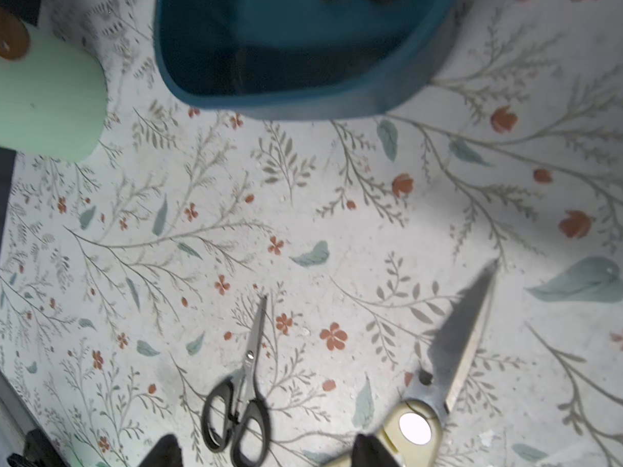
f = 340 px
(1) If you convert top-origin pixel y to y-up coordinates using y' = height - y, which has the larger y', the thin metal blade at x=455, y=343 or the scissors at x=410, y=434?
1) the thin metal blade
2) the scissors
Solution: 1
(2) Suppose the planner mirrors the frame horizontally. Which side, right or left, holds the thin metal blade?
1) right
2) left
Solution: 2
